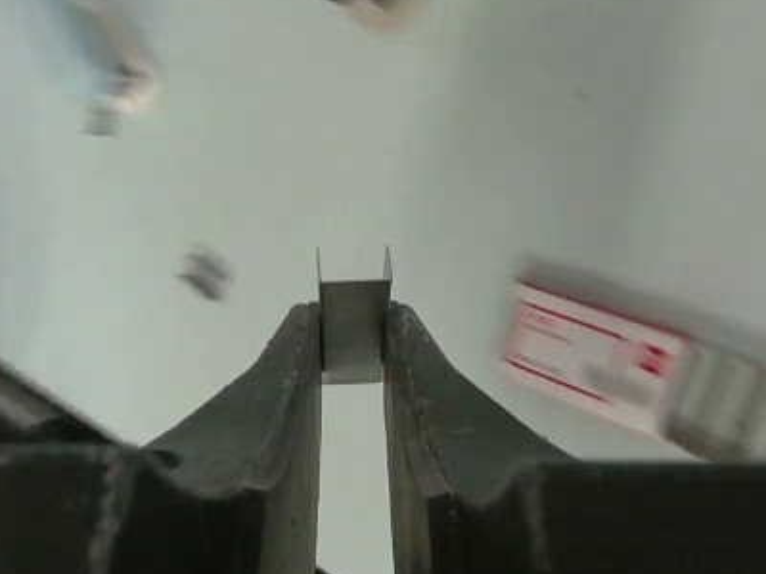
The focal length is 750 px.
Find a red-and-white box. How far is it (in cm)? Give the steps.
Location: (602, 360)
Edge pixels: (509, 332), (675, 386)
Size in pixels = √((675 − 509)² + (386 − 332)²) = 175 px
Physical size ≈ 6.5 cm
Depth = focal length × physical size ÷ size in pixels = 750 × 6.5 ÷ 175 = 27.9 cm
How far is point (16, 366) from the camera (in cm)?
49.9
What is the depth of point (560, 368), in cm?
29.4
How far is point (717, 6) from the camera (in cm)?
27.2
